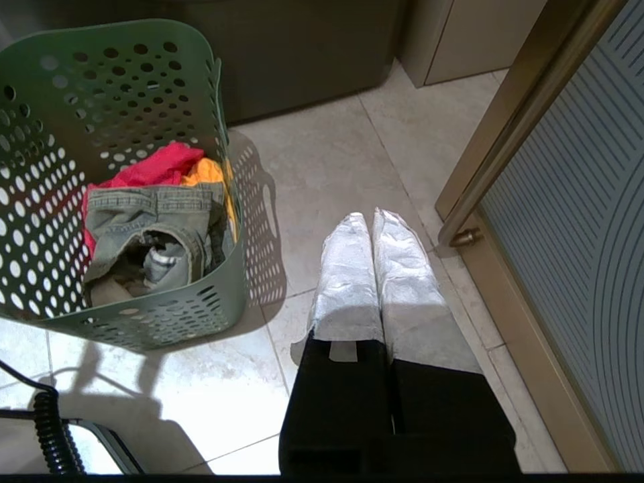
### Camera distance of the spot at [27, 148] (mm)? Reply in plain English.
From where the picture was taken, the spot at [27, 148] is about 570 millimetres away.

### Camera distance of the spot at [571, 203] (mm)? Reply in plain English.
From where the picture was taken, the spot at [571, 203] is about 519 millimetres away.

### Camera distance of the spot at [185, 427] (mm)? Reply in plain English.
From where the picture was taken, the spot at [185, 427] is about 642 millimetres away.

